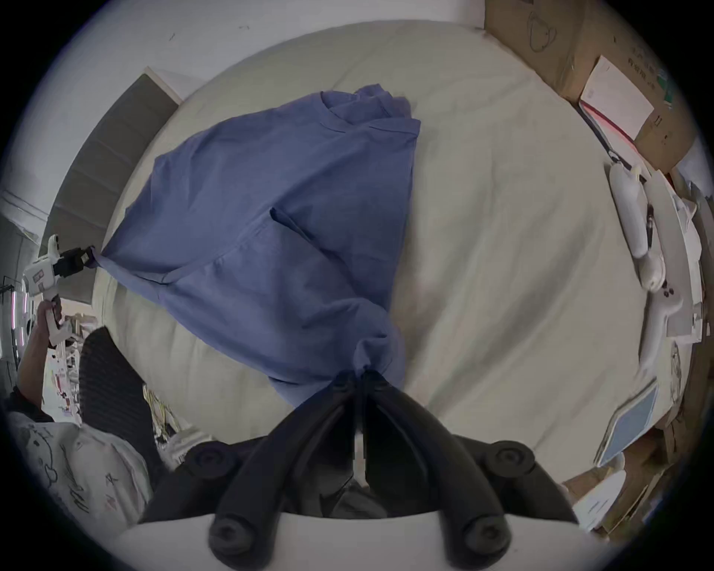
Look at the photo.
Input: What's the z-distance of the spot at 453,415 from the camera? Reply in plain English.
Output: The depth is 0.123 m.
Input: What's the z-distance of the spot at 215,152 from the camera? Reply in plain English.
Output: The depth is 0.197 m.
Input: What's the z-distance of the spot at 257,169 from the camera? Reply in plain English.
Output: The depth is 0.186 m.
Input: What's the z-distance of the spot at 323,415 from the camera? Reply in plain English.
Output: The depth is 0.069 m.
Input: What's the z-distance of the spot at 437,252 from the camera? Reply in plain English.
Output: The depth is 0.150 m.
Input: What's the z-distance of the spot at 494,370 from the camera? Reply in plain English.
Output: The depth is 0.124 m.
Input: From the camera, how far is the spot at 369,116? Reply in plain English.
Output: Looks like 0.184 m.
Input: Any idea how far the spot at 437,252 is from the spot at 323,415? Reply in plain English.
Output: Straight line: 0.132 m.
